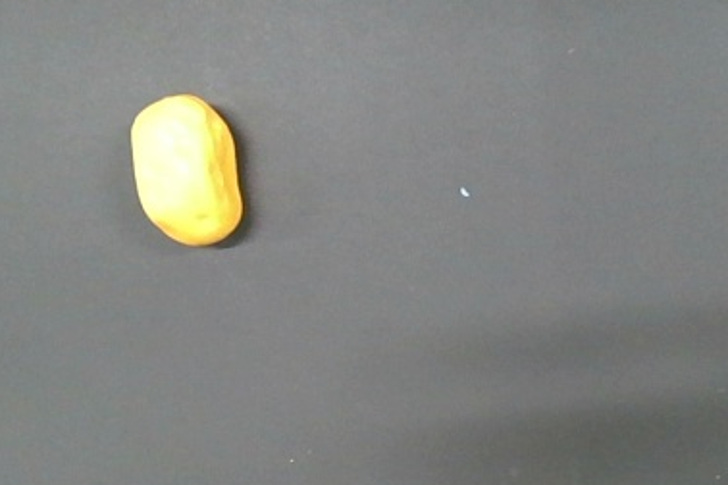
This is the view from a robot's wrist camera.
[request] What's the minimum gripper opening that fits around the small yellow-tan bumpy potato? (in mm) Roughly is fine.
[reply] Maybe 61 mm.
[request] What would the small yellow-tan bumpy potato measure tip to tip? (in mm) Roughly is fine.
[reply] Best guess, 92 mm.
